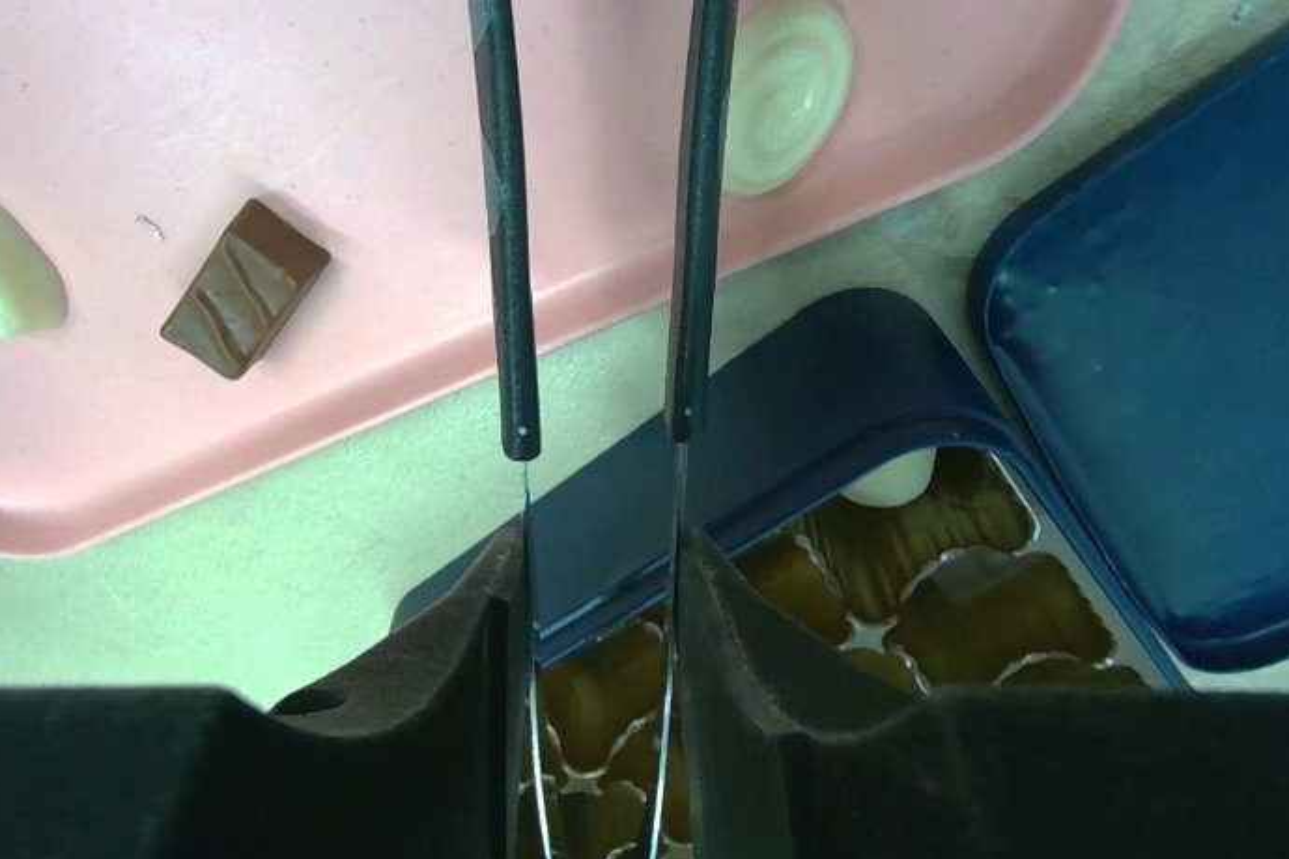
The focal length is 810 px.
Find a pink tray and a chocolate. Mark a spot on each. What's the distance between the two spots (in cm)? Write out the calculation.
Pink tray: pixel (111, 111), depth ≈ 16.2 cm
Chocolate: pixel (258, 271), depth ≈ 16.8 cm
Offset across the image ≈ 4.2 cm
Depth offset = 16.8 - 16.2 = 0.6 cm
Total distance = sqrt(offset across the image^2 + depth offset^2) = sqrt(4.2^2 + 0.6^2) = 4.2 cm
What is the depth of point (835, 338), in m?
0.174
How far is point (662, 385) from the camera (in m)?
0.204
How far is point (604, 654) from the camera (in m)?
0.231
